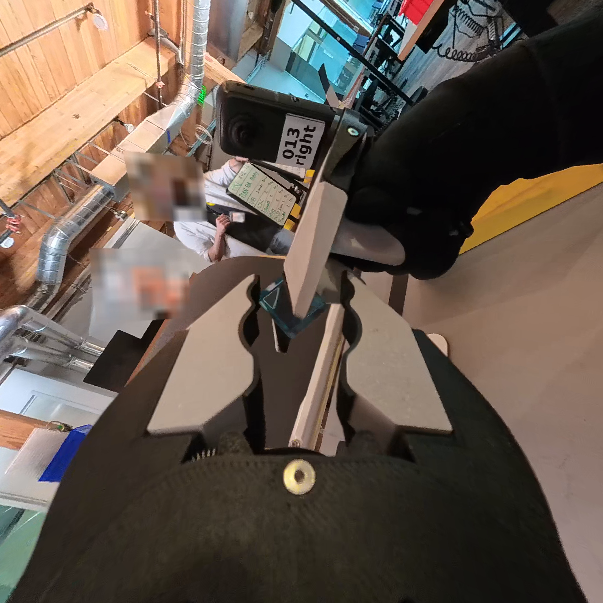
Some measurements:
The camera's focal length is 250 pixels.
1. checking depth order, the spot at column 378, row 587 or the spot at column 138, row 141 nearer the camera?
the spot at column 378, row 587
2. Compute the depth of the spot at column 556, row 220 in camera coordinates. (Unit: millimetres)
around 312 mm
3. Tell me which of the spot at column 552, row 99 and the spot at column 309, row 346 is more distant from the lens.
the spot at column 309, row 346
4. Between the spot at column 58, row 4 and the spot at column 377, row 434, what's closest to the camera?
the spot at column 377, row 434
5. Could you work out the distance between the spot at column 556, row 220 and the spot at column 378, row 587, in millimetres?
around 434 mm
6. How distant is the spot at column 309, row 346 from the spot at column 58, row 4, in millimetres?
around 4024 mm
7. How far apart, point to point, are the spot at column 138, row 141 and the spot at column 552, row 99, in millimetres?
around 4173 mm
